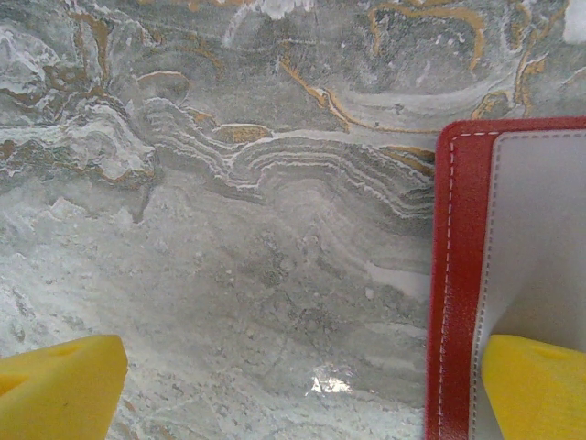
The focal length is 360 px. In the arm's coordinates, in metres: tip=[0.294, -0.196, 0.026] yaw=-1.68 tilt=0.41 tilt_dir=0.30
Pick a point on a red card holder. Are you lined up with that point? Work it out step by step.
Red card holder: at (495, 225)
Spot straight below the gripper: (309, 337)
Offset right in the image ≈ 0.048 m
Offset up in the image ≈ 0.033 m
Image right, in the arm's axes = (cos(yaw), sin(yaw)) = (cos(-1.68), sin(-1.68)) = (-0.109, -0.994)
Image up, in the arm's axes = (-sin(yaw), cos(yaw)) = (0.994, -0.109)
Move = offset right · image right + offset up · image up = 0.048 · (-0.109, -0.994) + 0.033 · (0.994, -0.109) = (0.028, -0.051) m
Target = tip + move = (0.294, -0.196) + (0.028, -0.051) = (0.322, -0.247) m
Distance to move = √(0.028² + (-0.051)²) = 0.058 m
Lined up (within 0.02 m)? 0.058 ≥ 0.02, so no
